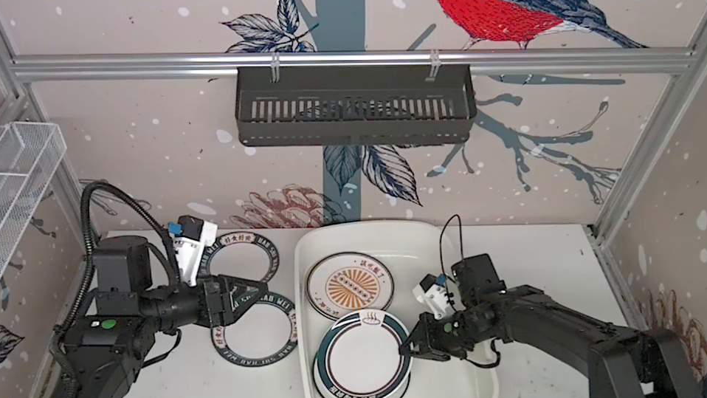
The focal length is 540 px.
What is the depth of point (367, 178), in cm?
117.8
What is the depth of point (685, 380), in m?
0.539
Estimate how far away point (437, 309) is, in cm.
90.7
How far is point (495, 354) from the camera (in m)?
0.851
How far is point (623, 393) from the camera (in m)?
0.526
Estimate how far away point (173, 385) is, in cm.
99.2
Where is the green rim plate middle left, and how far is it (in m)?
(263, 336), 1.089 m
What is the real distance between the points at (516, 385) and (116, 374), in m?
0.720
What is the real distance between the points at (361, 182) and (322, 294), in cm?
27.2
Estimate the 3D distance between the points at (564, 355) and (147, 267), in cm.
50.6
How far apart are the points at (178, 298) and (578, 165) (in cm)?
90.7
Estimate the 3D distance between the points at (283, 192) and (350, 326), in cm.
36.4
